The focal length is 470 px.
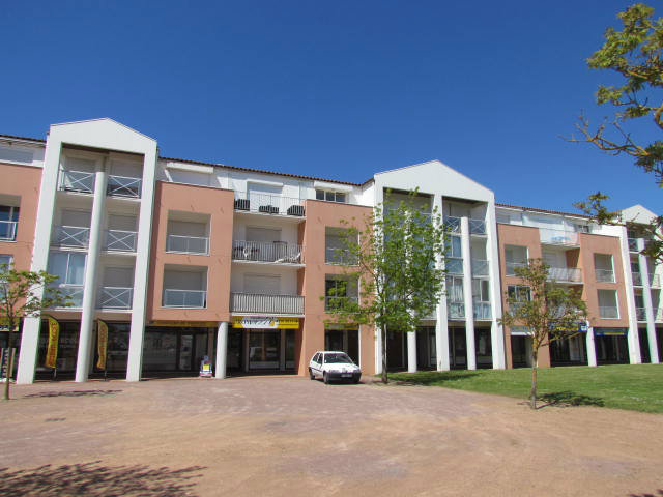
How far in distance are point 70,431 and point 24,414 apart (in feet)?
11.0

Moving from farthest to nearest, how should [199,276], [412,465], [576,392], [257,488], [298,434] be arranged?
1. [199,276]
2. [576,392]
3. [298,434]
4. [412,465]
5. [257,488]

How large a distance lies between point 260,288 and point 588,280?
23422 mm

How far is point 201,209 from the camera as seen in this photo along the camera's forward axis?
2459 centimetres

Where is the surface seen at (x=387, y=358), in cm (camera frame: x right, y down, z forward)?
(367, 717, 3072)

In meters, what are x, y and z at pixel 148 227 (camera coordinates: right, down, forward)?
(-9.00, -1.04, 23.27)

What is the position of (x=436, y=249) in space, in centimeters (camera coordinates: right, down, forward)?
(495, 2, 2225)

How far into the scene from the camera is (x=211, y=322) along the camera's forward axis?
2408 cm

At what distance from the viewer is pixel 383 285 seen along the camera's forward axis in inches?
870

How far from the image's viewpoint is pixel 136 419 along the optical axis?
467 inches

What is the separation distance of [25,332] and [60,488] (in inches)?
675

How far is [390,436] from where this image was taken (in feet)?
33.1

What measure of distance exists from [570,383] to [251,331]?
16.8 m

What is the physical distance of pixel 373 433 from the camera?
10383 mm

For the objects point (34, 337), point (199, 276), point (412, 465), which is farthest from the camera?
point (199, 276)

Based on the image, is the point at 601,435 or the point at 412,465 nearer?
the point at 412,465

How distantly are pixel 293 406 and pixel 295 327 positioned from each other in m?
11.4

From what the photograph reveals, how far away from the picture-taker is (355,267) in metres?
25.2

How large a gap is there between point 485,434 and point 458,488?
4.07 m

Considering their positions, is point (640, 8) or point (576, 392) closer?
point (640, 8)

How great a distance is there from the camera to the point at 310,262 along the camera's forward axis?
26297 mm

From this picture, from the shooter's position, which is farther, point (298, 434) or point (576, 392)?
point (576, 392)

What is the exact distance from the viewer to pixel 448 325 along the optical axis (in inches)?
1155
